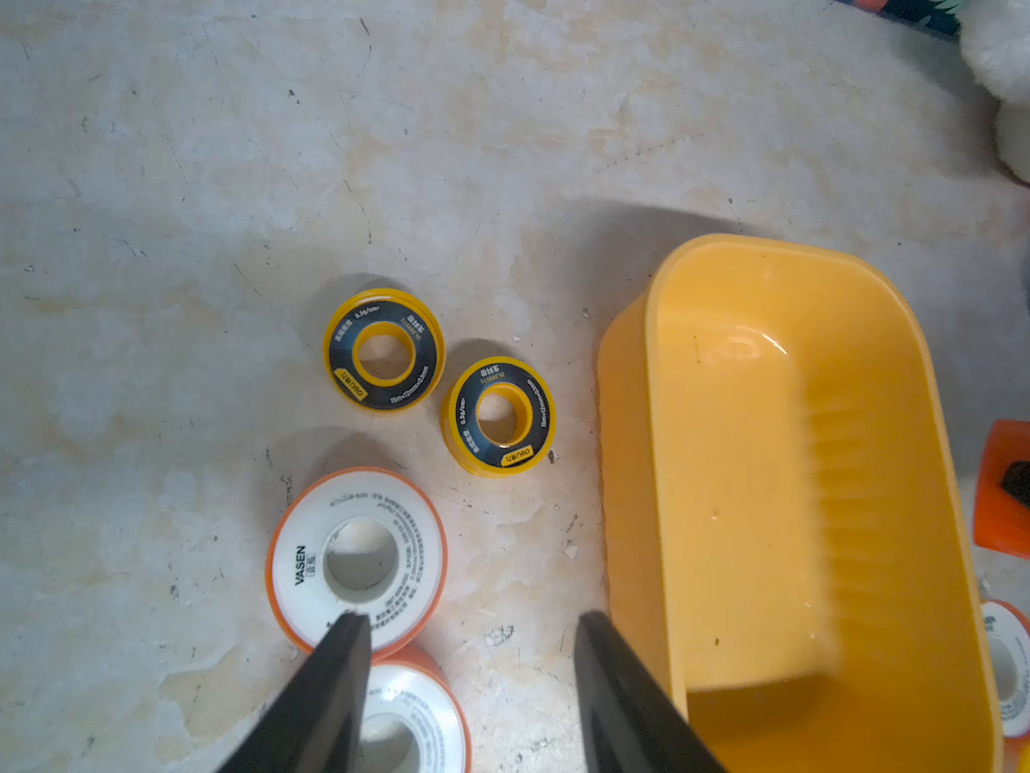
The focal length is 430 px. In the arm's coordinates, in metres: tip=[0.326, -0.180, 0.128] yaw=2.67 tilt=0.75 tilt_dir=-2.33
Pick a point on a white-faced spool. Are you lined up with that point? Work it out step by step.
White-faced spool: at (360, 563)
Spot straight below the gripper: (426, 569)
Gap right in the picture ≈ -0.027 m
Gap up in the picture ≈ 0.001 m
Picture right, in the arm's axes = (cos(yaw), sin(yaw)) = (cos(2.67), sin(2.67)) = (-0.891, 0.454)
Picture up, in the arm's axes = (-sin(yaw), cos(yaw)) = (-0.454, -0.891)
Move = gap right * picture right + gap up * picture up = -0.027 * (-0.891, 0.454) + 0.001 * (-0.454, -0.891) = (0.024, -0.013) m
Target = tip + move = (0.326, -0.180) + (0.024, -0.013) = (0.350, -0.193) m
Distance to move = sqrt(0.024^2 + (-0.013)^2) = 0.027 m
Lined up (within 0.02 m)? 0.027 >= 0.02, so no
